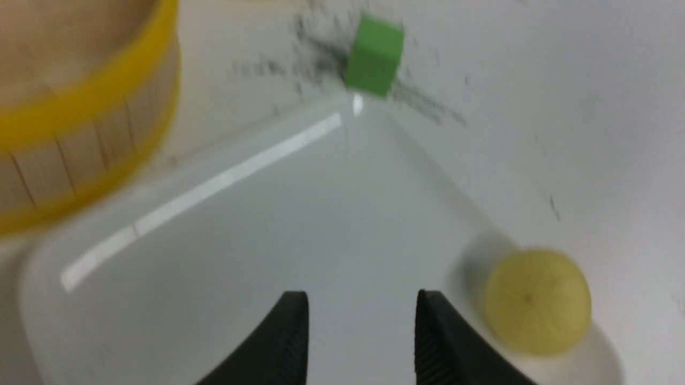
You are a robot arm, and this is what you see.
[INFO] nearer item, the point at (419, 170) vs the point at (536, 306): point at (536, 306)
[INFO] camera-nearest of the point at (101, 132) and the point at (401, 106): point at (101, 132)
[INFO] the point at (560, 306) distance from lens (inches): 9.8
[INFO] lens-to-point at (394, 317) distance (inches): 10.2
[INFO] viewer distance to the point at (93, 258) (inches): 9.0
[INFO] the point at (401, 106) ↔ the point at (93, 258) distance (inches): 8.6
[INFO] straight-line distance the point at (536, 306) to the point at (101, 132) (inches): 9.2
